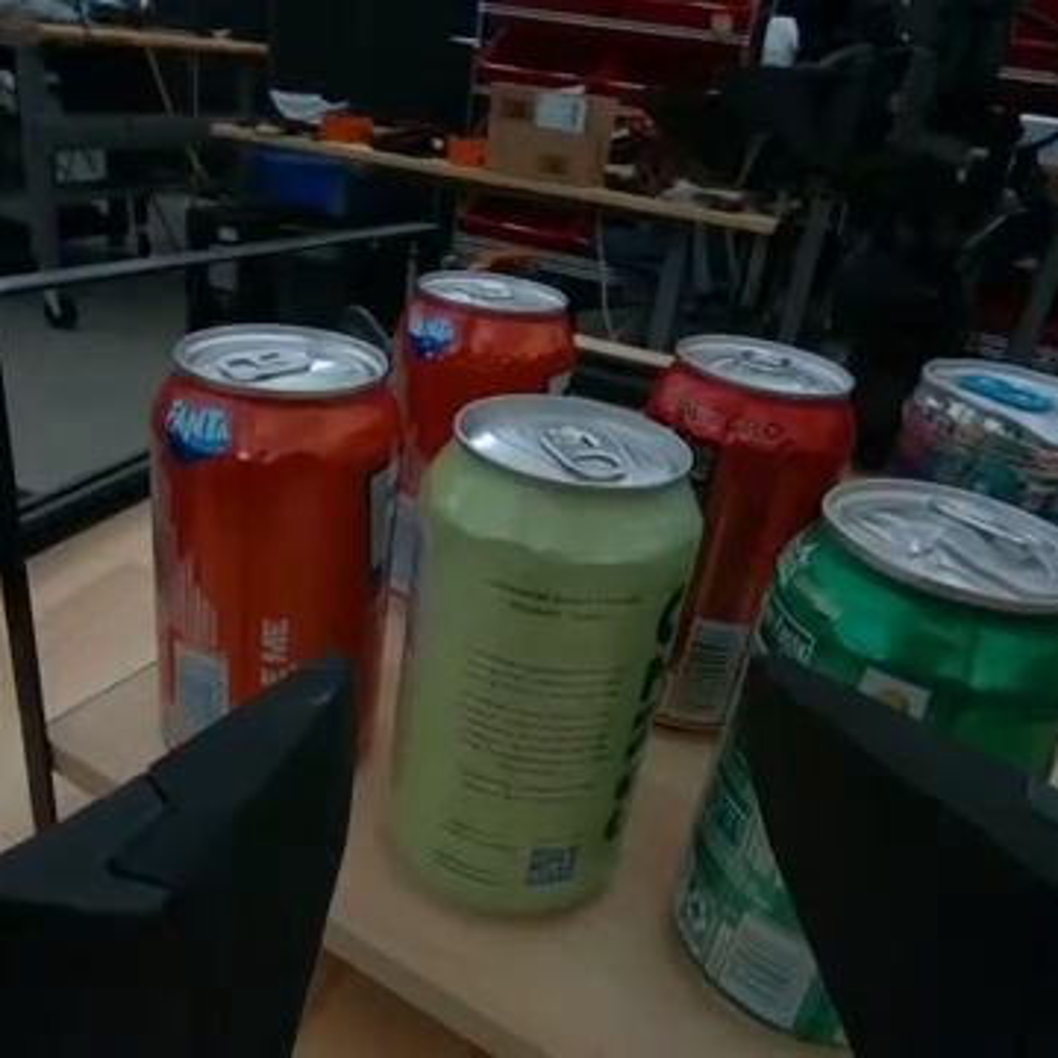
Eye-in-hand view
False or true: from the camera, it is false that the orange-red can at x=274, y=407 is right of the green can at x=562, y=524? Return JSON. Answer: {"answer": "true"}
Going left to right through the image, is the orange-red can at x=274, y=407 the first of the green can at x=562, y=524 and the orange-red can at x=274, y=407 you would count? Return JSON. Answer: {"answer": "yes"}
